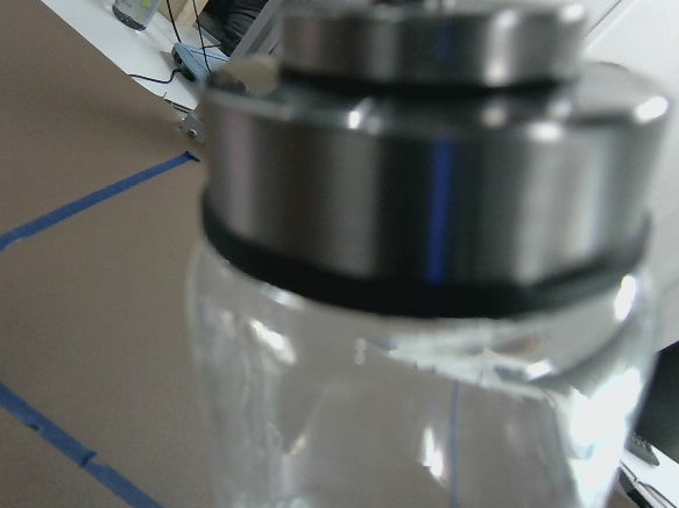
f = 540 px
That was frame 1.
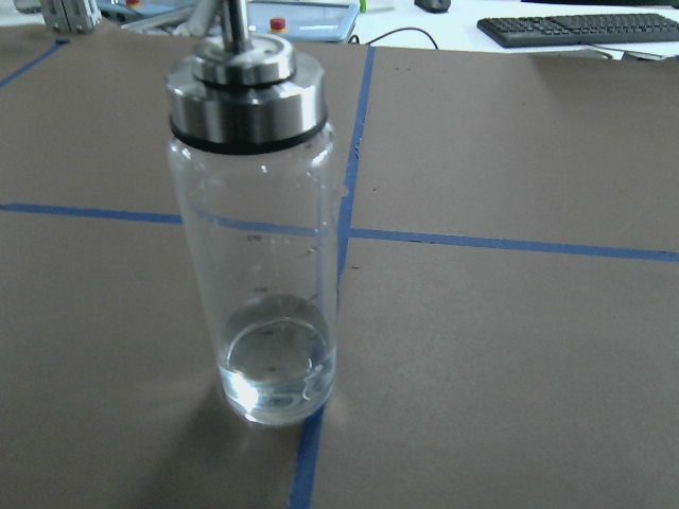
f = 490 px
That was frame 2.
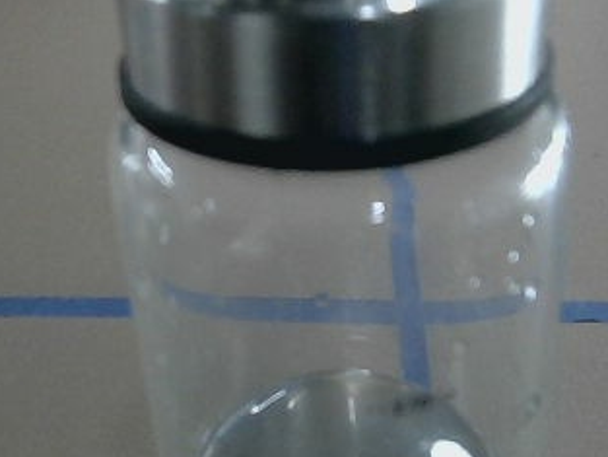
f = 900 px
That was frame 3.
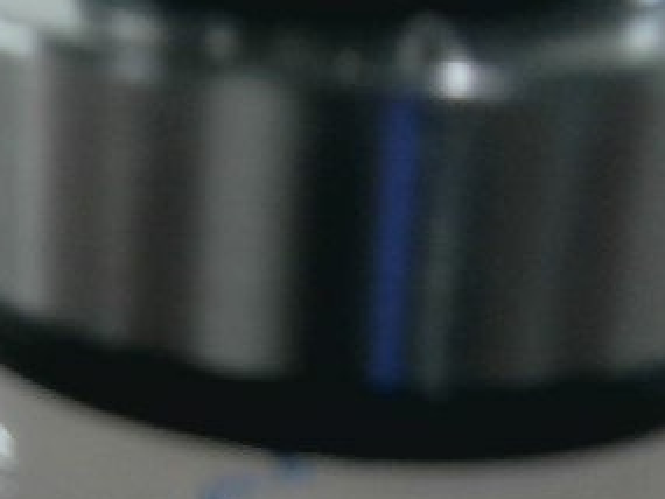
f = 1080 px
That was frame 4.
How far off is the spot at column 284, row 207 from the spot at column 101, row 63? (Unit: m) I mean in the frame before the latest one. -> 0.347
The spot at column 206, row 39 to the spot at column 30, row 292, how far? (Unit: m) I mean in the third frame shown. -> 0.245
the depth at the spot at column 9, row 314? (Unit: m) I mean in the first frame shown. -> 0.303
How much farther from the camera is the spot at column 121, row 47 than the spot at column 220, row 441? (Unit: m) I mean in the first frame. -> 0.585
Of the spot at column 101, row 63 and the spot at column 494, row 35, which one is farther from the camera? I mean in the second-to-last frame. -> spot at column 101, row 63
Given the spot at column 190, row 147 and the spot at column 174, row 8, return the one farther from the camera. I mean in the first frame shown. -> spot at column 174, row 8
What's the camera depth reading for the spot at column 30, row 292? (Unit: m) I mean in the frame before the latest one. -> 0.314
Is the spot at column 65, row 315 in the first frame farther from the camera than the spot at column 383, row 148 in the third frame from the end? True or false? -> False
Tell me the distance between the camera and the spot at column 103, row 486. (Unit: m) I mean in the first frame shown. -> 0.270
